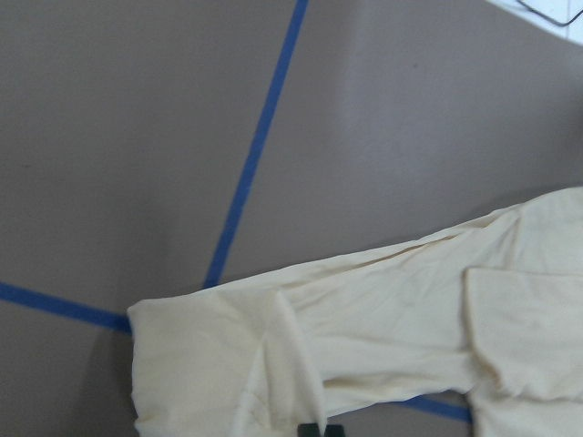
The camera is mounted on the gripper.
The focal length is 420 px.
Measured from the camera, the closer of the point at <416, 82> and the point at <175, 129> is the point at <175, 129>.
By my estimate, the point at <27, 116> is 11.9 inches from the camera.
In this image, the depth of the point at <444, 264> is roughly 13.3 inches.
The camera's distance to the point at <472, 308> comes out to 13.2 inches.
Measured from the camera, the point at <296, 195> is 13.9 inches away.
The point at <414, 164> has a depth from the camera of 15.8 inches.
